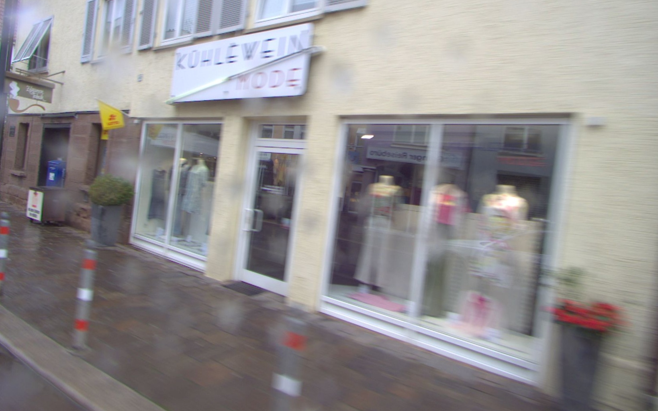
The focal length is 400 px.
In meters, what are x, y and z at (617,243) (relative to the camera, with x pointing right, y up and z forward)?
(2.33, -0.29, 3.23)

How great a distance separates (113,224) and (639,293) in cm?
771

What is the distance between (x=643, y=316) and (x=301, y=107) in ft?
13.4

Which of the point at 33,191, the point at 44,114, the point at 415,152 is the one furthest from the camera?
the point at 44,114

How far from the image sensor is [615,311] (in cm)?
299

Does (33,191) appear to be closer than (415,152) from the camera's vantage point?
No

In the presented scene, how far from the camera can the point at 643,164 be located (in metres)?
3.16

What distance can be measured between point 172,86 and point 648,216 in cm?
678

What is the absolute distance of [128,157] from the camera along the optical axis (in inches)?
309

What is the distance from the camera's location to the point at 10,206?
1130 centimetres

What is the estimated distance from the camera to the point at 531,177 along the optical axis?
29.2 ft

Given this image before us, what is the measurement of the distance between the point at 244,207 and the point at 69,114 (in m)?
6.61

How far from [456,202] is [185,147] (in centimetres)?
618

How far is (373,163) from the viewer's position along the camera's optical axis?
34.2 feet

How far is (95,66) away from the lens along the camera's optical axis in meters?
8.98

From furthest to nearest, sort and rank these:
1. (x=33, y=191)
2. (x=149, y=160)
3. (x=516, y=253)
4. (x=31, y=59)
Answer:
(x=31, y=59), (x=33, y=191), (x=149, y=160), (x=516, y=253)

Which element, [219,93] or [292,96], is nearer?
[292,96]

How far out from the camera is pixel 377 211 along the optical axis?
5.06 m

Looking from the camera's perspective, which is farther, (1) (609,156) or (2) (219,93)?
(2) (219,93)

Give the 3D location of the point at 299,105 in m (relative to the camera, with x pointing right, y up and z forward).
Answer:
(-0.40, 1.28, 5.27)

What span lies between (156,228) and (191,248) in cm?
165

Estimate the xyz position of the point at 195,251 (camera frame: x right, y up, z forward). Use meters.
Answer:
(-2.27, -0.76, 6.75)

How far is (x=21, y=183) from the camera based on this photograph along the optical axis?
11355 mm
